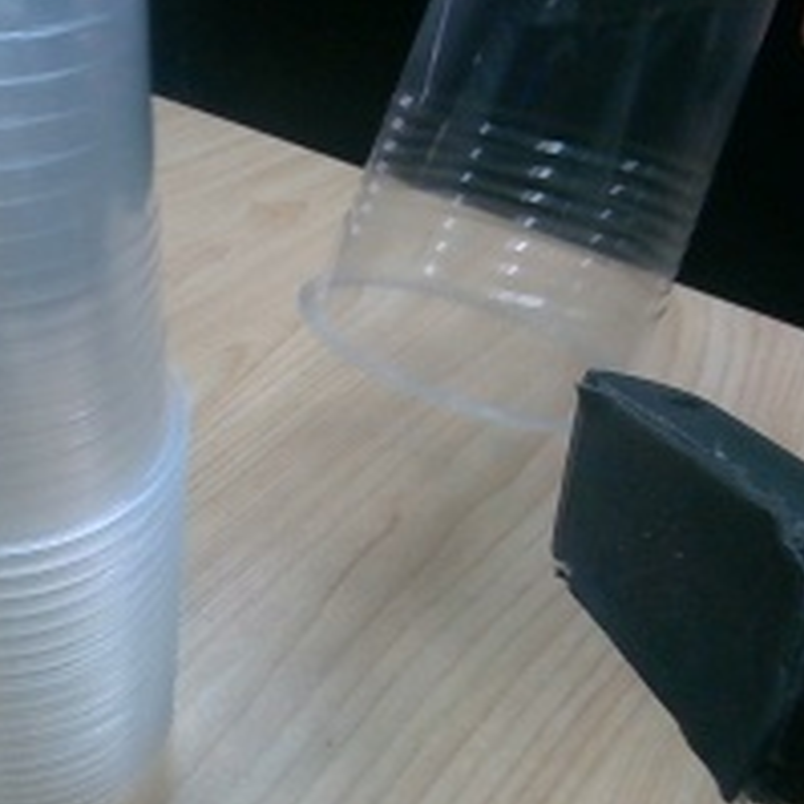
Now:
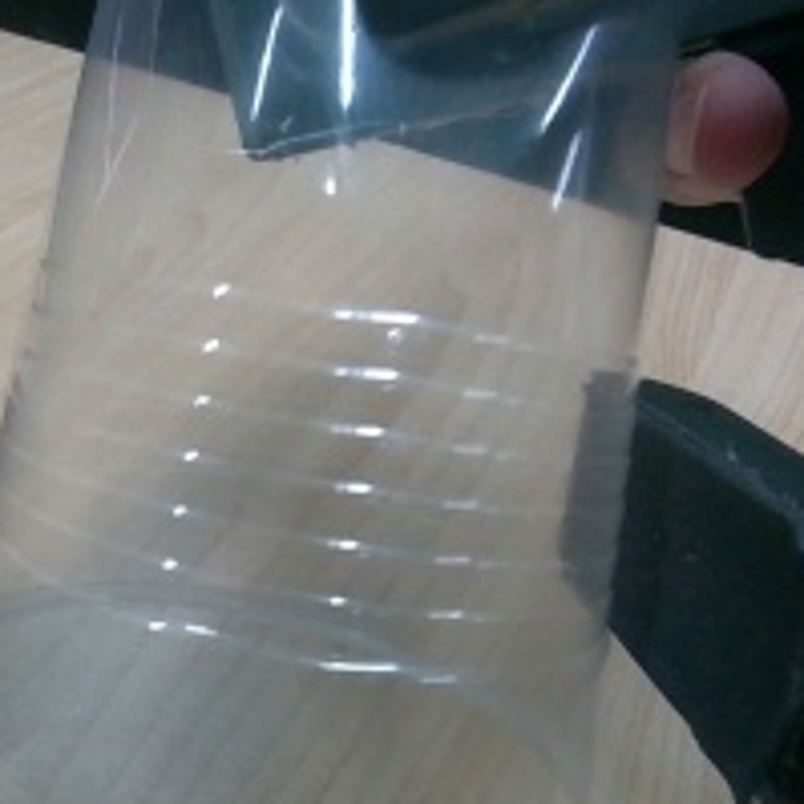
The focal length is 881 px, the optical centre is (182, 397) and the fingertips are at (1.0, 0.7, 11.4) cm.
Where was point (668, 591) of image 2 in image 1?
[786, 530]
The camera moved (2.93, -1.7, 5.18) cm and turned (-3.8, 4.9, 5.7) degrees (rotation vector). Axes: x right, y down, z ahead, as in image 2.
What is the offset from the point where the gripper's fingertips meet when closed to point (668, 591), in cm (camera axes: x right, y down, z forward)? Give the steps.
Same point in image 1: (786, 530)
Lens distortion: small
With the camera's turn undone = (786, 530) rotated by (3.8, -4.9, -5.7) degrees = (685, 412)
Parallax in y = 412 - 591 = -179 px
Pixels from centre = 412 - 397 = 15 px
Depth = (focal length × move down - pixels from centre × move ahead) / parallax = (881 × (-1.7) - 15 × 5.18) / (-179) = (-1497.7 - 77.7) / (-179) = -1575.4 / (-179) = 8.8 cm
Right of the camera = (x - centre x) × depth / focal length = (668 - 182) × 8.8 / 881 = 4.9 cm
Down from the camera = (y - centre y) × depth / focal length = (591 - 397) × 8.8 / 881 = 1.9 cm
Offset = (right, down, depth) - fingertips = (4.9, 1.9, 8.8) - (1.0, 0.7, 11.4) = (3.9, 1.2, -2.6) cm
Would the fingertips close on that exact spot? maybe
